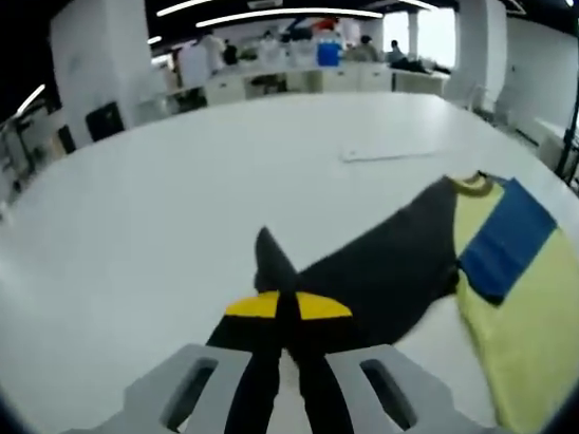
### Would you say point 242,287 sits under 0.095 metres away from the camera? Answer in JSON.
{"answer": false}

### Tell me how far into the scene point 312,110 sits, measured from the camera. (in m) Answer in JSON.
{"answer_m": 0.659}

### Compare point 313,241 with point 386,156: which one is closer to the camera? Answer in JSON.
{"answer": "point 313,241"}

### Range to point 226,184? (in m) Answer in JSON.
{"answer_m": 0.376}

### What's the 3D distance point 386,156 to point 313,241? (in m) Answer in JSON.
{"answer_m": 0.257}

